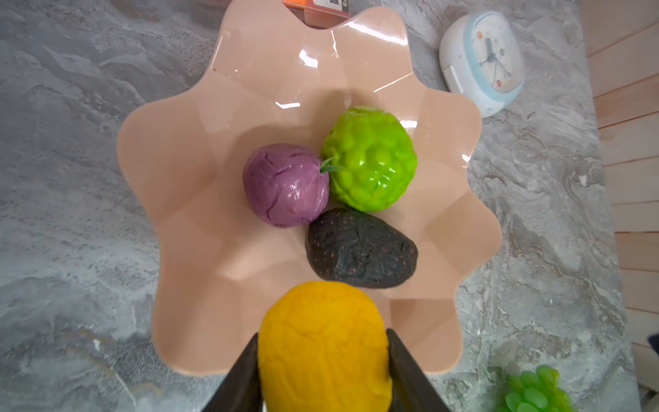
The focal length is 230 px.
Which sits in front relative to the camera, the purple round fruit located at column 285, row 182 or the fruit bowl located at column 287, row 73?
the purple round fruit
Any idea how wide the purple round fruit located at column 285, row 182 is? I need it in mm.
54 millimeters
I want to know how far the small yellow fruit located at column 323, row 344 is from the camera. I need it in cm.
7.2 centimeters
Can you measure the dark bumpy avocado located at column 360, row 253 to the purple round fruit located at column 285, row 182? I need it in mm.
66 millimeters
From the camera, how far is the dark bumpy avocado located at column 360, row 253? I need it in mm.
154 millimeters
